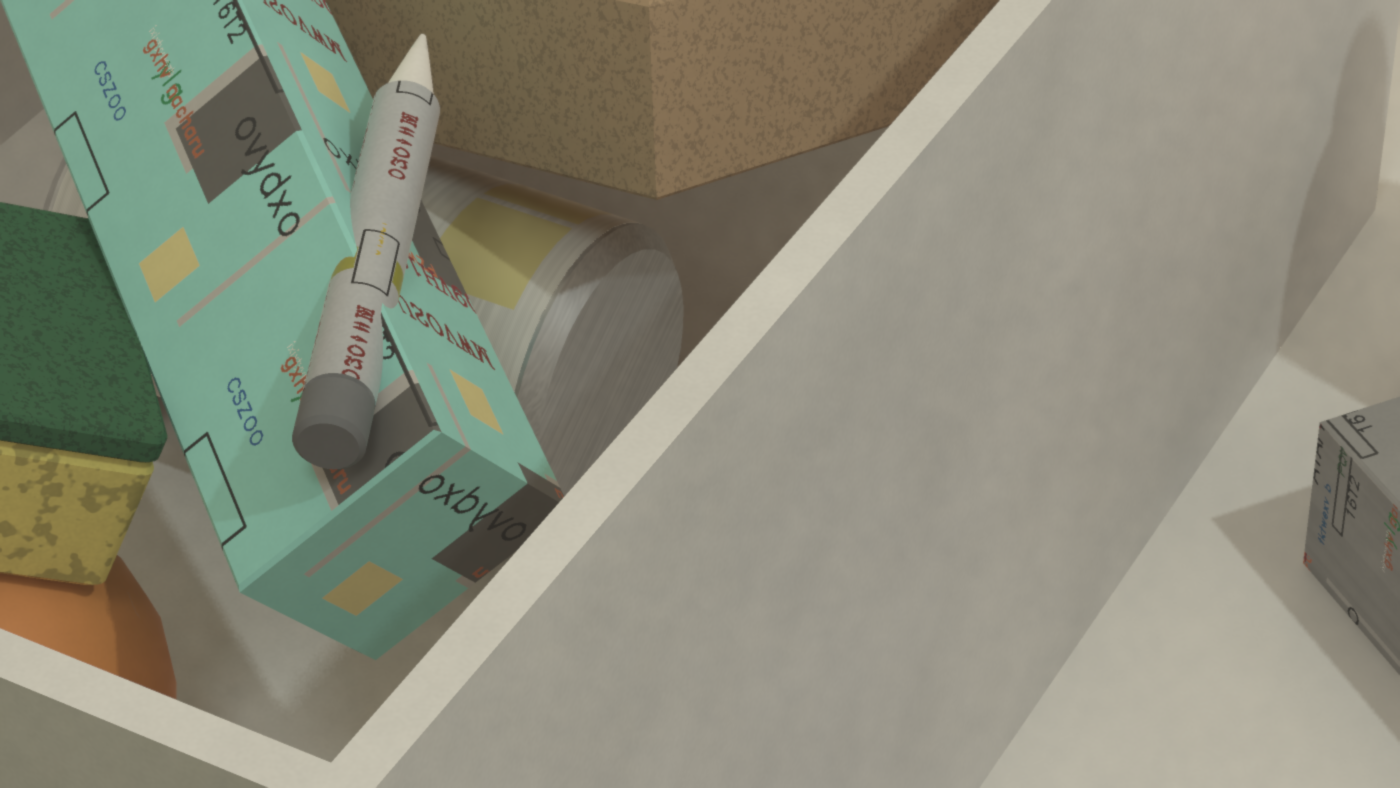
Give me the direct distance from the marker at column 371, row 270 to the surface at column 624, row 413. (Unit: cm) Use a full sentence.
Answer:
The distance from the marker at column 371, row 270 to the surface at column 624, row 413 is 13.5 centimetres.
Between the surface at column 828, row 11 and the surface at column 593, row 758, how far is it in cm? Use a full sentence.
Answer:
In the real scene, the surface at column 593, row 758 and the surface at column 828, row 11 are separated by 21.8 centimetres, point to point.
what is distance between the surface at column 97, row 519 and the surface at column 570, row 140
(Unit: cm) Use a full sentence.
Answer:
The distance from the surface at column 97, row 519 to the surface at column 570, row 140 is 12.2 centimetres.
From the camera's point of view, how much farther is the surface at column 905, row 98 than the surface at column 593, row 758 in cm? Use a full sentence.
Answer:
The depth gap between the surface at column 593, row 758 and the farther surface at column 905, row 98 is 19.5 centimetres.
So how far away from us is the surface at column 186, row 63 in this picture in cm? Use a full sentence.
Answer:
The photo places the surface at column 186, row 63 at a depth of 65.1 centimetres.
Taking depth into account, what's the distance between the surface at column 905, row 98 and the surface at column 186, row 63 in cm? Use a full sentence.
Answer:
As the crow flies, the surface at column 905, row 98 to the surface at column 186, row 63 is 14.6 centimetres.
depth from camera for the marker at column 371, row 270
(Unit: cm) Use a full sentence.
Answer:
Measured from the camera, the marker at column 371, row 270 is 60.9 centimetres away.
